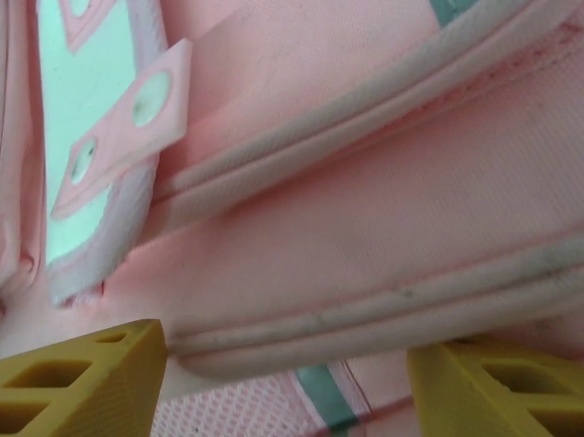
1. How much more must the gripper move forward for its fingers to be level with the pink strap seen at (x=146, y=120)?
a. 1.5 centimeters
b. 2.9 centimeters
a
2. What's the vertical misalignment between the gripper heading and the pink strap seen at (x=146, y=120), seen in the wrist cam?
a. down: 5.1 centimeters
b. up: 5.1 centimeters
b
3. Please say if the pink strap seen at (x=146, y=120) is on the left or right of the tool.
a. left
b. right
a
